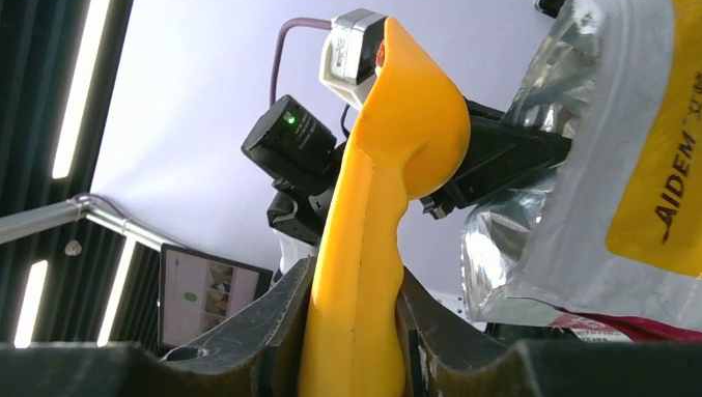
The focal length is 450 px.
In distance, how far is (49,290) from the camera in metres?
2.511

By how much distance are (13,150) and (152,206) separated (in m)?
1.414

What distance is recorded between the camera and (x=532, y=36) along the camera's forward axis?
762 mm

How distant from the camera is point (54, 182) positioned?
6.979 ft

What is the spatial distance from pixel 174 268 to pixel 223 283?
0.090 metres

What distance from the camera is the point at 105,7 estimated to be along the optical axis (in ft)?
6.899

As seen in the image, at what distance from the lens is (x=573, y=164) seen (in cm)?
15.1

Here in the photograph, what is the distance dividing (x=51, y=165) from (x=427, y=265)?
6.474 ft

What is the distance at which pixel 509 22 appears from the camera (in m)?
0.762

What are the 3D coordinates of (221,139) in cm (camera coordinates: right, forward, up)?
(-24.8, 86.9, 11.2)

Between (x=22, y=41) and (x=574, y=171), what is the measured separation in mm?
2178

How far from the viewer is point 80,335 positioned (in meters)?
2.865

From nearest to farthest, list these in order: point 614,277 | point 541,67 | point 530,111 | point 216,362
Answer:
point 216,362
point 614,277
point 541,67
point 530,111

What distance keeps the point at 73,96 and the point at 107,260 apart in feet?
4.159

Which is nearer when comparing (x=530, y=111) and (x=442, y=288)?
(x=530, y=111)

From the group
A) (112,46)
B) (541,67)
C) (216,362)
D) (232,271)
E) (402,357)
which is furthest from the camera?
(112,46)

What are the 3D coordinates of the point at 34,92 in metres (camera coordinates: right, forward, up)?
(-1.318, 1.897, 0.439)

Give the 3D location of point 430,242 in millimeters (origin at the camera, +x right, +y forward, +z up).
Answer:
(154, 861, -85)

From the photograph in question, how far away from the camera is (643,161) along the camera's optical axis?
148mm

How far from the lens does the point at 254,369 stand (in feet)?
0.212

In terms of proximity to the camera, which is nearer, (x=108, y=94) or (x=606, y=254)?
(x=606, y=254)

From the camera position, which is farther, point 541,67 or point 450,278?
point 450,278

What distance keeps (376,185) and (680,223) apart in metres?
0.104
